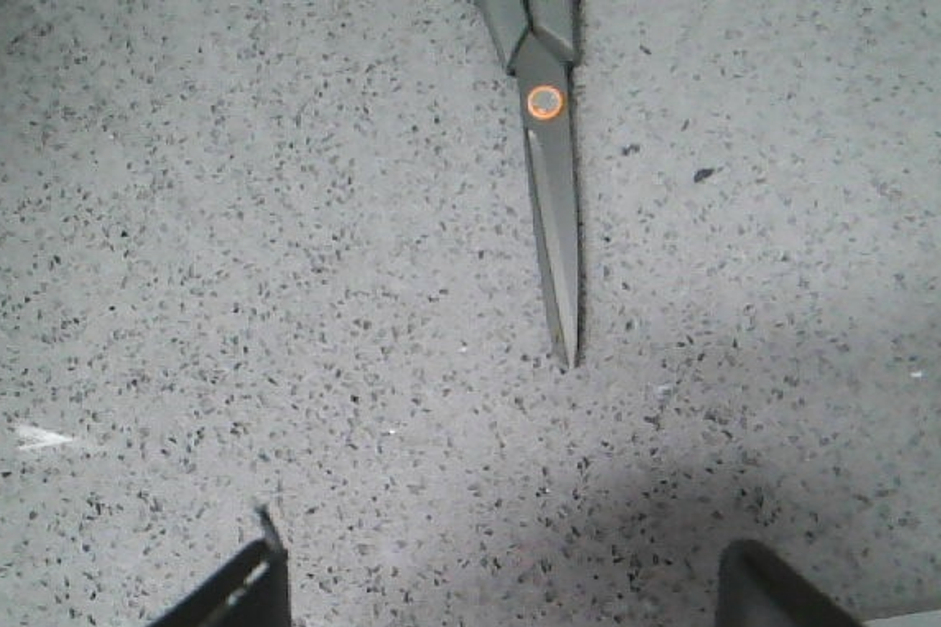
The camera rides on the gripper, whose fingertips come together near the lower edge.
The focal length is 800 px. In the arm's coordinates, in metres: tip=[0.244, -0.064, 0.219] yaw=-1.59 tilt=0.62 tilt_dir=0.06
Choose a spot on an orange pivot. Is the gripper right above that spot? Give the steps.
Orange pivot: pixel (545, 102)
Going straight down, the gripper lands at: (539, 595)
Error right in the image ≈ 0.008 m
Error up in the image ≈ 0.144 m
Image right, in the arm's axes = (cos(yaw), sin(yaw)) = (cos(-1.59), sin(-1.59)) = (-0.019, -1.000)
Image up, in the arm's axes = (-sin(yaw), cos(yaw)) = (1.000, -0.019)
Move = error right × image right + error up × image up = 0.008 × (-0.019, -1.000) + 0.144 × (1.000, -0.019) = (0.144, -0.011) m
Target = tip + move = (0.244, -0.064) + (0.144, -0.011) = (0.388, -0.075) m
Length of the move = √(0.144² + (-0.011)²) = 0.144 m
Lined up (within 0.02 m)? 0.144 ≥ 0.02, so no
